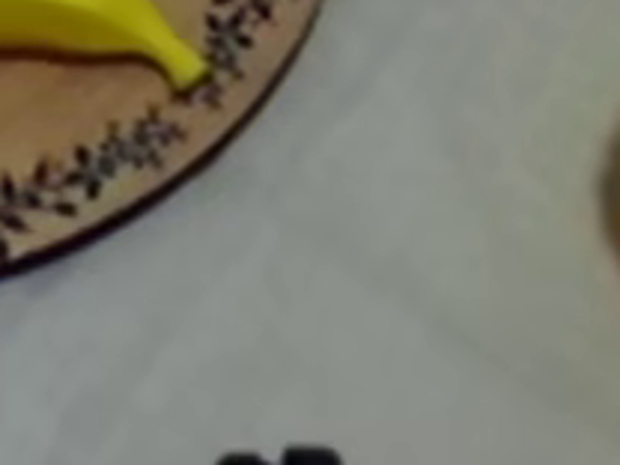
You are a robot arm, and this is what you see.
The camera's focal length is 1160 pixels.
<question>Is the spot at <478, 329> less than 80 cm out from the lens?
[a] No
[b] Yes</question>
<answer>[b]</answer>
<question>Report the point-to-point distance between the board at <177, 105> and the spot at <502, 353>.
[a] 7 cm
[b] 12 cm
[c] 4 cm
[d] 3 cm</question>
<answer>[b]</answer>
<question>How far from the spot at <433, 248> is the spot at <466, 266>? A rough figure will do.</question>
<answer>1 cm</answer>
<question>How far is the spot at <210, 347> located from the spot at <147, 236>?
[a] 2 cm
[b] 4 cm
[c] 11 cm
[d] 7 cm</question>
<answer>[b]</answer>
<question>How much is the distance from the spot at <478, 329> to the spot at <4, 156>?
[a] 3 cm
[b] 15 cm
[c] 7 cm
[d] 33 cm</question>
<answer>[b]</answer>
